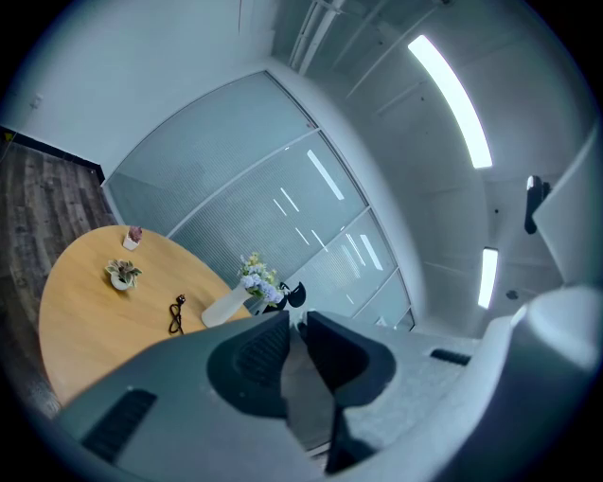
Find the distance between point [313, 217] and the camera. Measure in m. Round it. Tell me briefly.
Approximately 1.5 meters.

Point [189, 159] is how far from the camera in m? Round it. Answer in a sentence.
Point [189, 159] sits about 1.0 meters away.

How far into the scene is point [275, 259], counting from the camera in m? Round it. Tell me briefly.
Roughly 1.4 meters from the viewpoint.

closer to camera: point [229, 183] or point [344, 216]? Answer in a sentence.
Pretty sure it's point [229, 183].

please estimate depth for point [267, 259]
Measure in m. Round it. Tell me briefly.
About 1.4 meters.

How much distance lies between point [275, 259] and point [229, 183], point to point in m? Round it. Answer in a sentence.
It comes to 0.9 meters.

